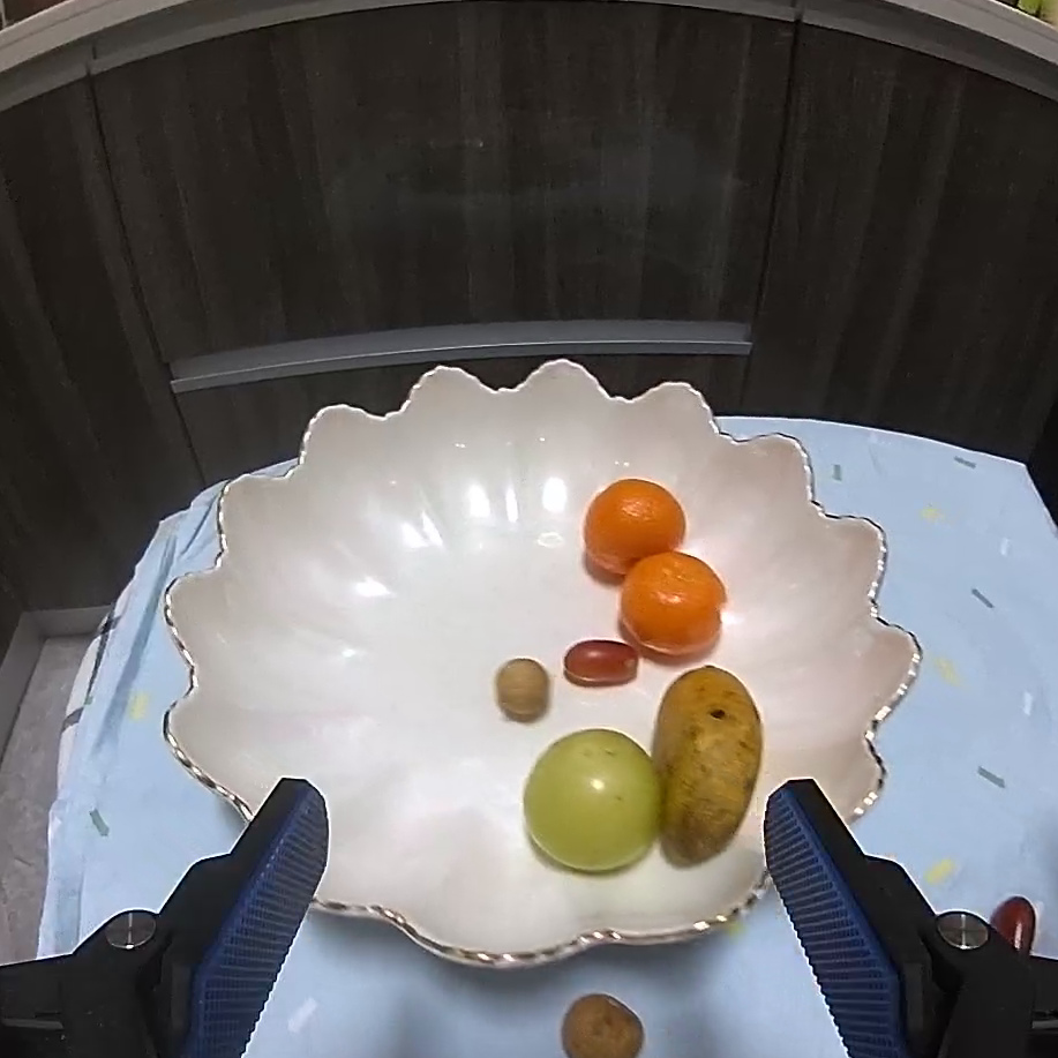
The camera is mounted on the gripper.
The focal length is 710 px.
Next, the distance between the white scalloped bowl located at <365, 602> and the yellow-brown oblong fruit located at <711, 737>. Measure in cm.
Roughly 17.3 cm.
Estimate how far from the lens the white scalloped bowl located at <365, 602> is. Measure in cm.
I'd estimate 31.9 cm.
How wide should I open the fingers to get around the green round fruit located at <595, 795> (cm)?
About 4.5 cm across.
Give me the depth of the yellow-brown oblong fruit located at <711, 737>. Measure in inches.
I'd say 8.7 in.
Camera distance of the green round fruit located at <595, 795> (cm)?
21.9 cm, roughly.
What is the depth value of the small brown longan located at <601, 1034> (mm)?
192 mm, roughly.
